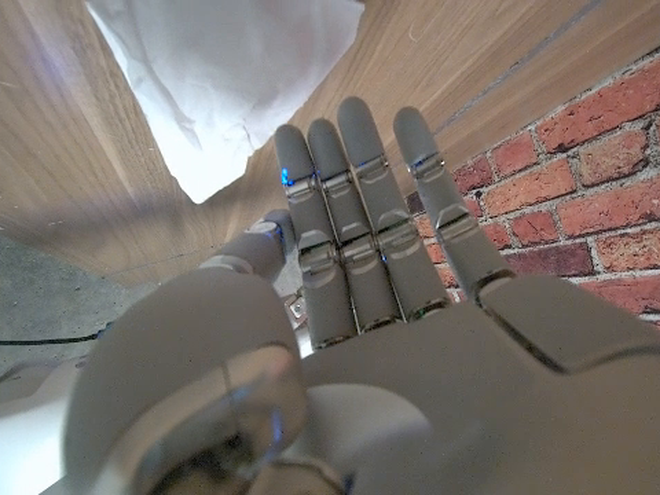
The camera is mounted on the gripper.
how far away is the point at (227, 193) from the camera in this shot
Approximately 370 millimetres.
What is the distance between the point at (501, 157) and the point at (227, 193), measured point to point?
Somewhere around 536 millimetres.
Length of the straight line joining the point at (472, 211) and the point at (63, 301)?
984 millimetres or so.
